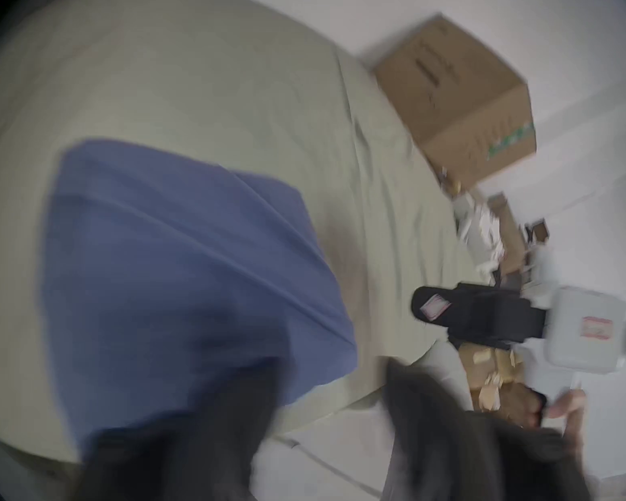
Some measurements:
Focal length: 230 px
Estimate how far from the lens point x=514, y=301 is. A rough figure will do.
Answer:
It's roughly 5 inches from the lens.
Give me the range from the camera to point x=150, y=220. A rough figure will do.
Answer:
I'd say 5 inches.
Where along the depth axis is point x=288, y=94, counting from the camera? A rough figure will do.
Answer:
13 inches from the camera.
How far apart are point x=288, y=94 and point x=150, y=220 in real space, point to point? A rough figure will do.
Answer:
The distance is about 12 inches.
Point x=206, y=167 and point x=289, y=91: which is further from the camera?
Answer:
Point x=289, y=91 is the farther one.
Which one is deeper in the image, point x=365, y=237 or point x=238, y=161?
Answer:
Point x=365, y=237 is the more distant one.
